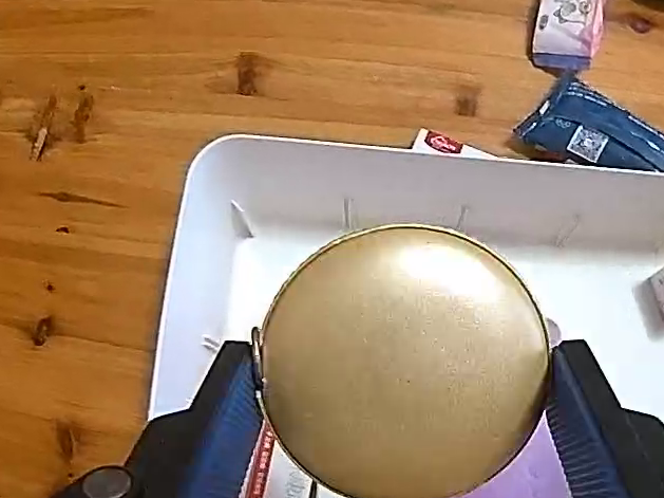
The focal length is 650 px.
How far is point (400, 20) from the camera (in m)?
0.396
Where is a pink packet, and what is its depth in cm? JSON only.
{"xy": [570, 14], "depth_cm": 37.6}
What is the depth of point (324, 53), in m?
0.384
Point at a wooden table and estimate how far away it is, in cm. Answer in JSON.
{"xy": [186, 14], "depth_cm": 39.4}
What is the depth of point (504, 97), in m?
0.376
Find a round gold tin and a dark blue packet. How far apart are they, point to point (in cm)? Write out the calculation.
Round gold tin: pixel (404, 331), depth ≈ 11.3 cm
Dark blue packet: pixel (607, 146), depth ≈ 33.9 cm
Difference across the image ≈ 12.4 cm
Depth difference = 33.9 − 11.3 = 22.6 cm
Straight-line distance = √(difference across the image² + depth difference²) = √(12.4² + 22.6²) = 25.8 cm
